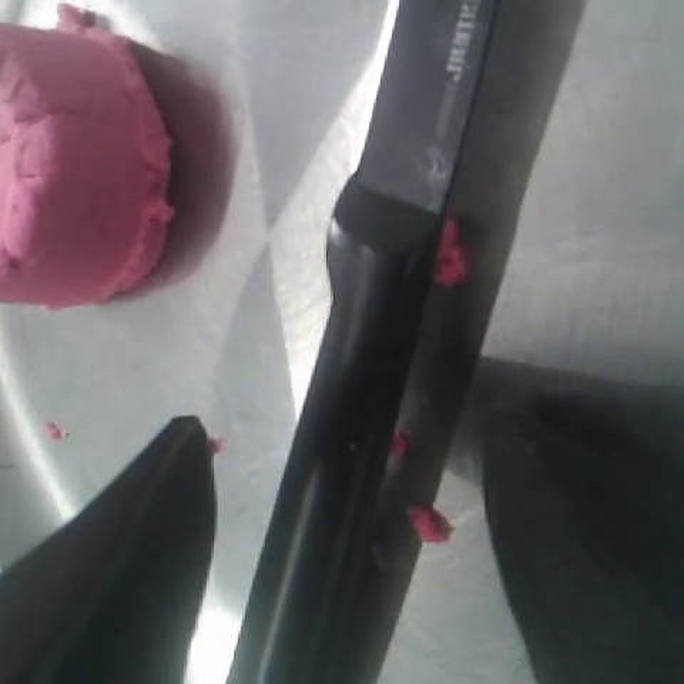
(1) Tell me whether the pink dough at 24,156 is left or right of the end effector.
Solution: Easy: left.
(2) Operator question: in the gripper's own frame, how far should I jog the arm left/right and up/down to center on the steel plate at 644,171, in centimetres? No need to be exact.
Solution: Move 5 cm right and 6 cm up.
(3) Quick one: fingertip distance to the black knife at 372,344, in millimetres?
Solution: 32 mm from the fingertips.
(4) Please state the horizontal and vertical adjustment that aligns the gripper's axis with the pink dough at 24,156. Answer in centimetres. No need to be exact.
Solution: Go 6 cm left and 5 cm up.
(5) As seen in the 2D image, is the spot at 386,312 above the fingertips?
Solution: Yes.
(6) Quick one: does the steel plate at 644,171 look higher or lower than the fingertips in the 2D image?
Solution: The steel plate at 644,171 is higher in the 2D image.
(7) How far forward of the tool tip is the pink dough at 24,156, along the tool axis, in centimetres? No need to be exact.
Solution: About 4 cm, forward only.
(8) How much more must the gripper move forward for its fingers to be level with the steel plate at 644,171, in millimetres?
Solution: Something like 8 mm.
